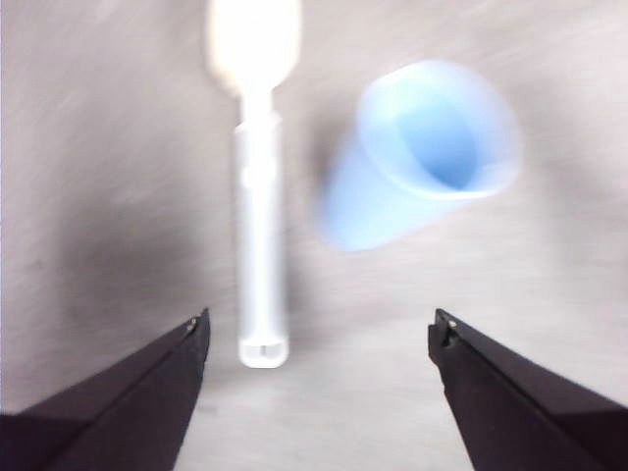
How wide should I open the fingers to get around the brush handle at pixel (262, 347) in cm? Roughly is fine. 3 centimetres
What distance separates the brush handle at pixel (262, 347) from the camera in cm? Roughly is fine. 27 centimetres
